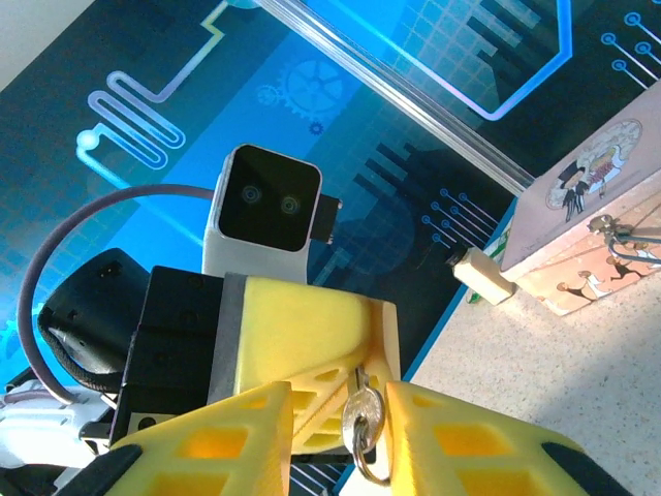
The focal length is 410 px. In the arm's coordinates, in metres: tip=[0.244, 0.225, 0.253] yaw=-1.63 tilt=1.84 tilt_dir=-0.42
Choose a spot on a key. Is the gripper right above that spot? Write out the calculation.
Key: pixel (363, 415)
Where the gripper would land: (338, 402)
Error right in the picture ≈ 0.001 m
Error up in the picture ≈ -0.001 m
Picture right, in the arm's axes = (cos(yaw), sin(yaw)) = (cos(-1.63), sin(-1.63)) = (-0.059, -0.998)
Picture up, in the arm's axes = (-sin(yaw), cos(yaw)) = (0.998, -0.059)
Move = error right × picture right + error up × picture up = 0.001 × (-0.059, -0.998) + (-0.001) × (0.998, -0.059) = (-0.001, -0.001) m
New position = tip + move = (0.244, 0.225) + (-0.001, -0.001) = (0.243, 0.224) m
Length of the move = √((-0.001)² + (-0.001)²) = 0.001 m
Lined up (within 0.02 m)? 0.001 < 0.02, so yes
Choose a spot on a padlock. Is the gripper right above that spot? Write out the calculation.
Padlock: pixel (618, 235)
Where the gripper would land: (338, 402)
Error right in the picture ≈ 0.194 m
Error up in the picture ≈ 0.275 m
Picture right, in the arm's axes = (cos(yaw), sin(yaw)) = (cos(-1.63), sin(-1.63)) = (-0.059, -0.998)
Picture up, in the arm's axes = (-sin(yaw), cos(yaw)) = (0.998, -0.059)
Move = error right × picture right + error up × picture up = 0.194 × (-0.059, -0.998) + 0.275 × (0.998, -0.059) = (0.263, -0.210) m
New position = tip + move = (0.244, 0.225) + (0.263, -0.210) = (0.507, 0.015) m
Length of the move = √(0.263² + (-0.210)²) = 0.337 m
Lined up (within 0.02 m)? 0.337 ≥ 0.02, so no
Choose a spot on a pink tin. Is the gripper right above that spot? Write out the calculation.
Pink tin: pixel (573, 202)
Where the gripper would land: (338, 402)
Error right in the picture ≈ 0.216 m
Error up in the picture ≈ 0.326 m
Picture right, in the arm's axes = (cos(yaw), sin(yaw)) = (cos(-1.63), sin(-1.63)) = (-0.059, -0.998)
Picture up, in the arm's axes = (-sin(yaw), cos(yaw)) = (0.998, -0.059)
Move = error right × picture right + error up × picture up = 0.216 × (-0.059, -0.998) + 0.326 × (0.998, -0.059) = (0.313, -0.235) m
New position = tip + move = (0.244, 0.225) + (0.313, -0.235) = (0.557, -0.010) m
Length of the move = √(0.313² + (-0.235)²) = 0.391 m
Lined up (within 0.02 m)? 0.391 ≥ 0.02, so no
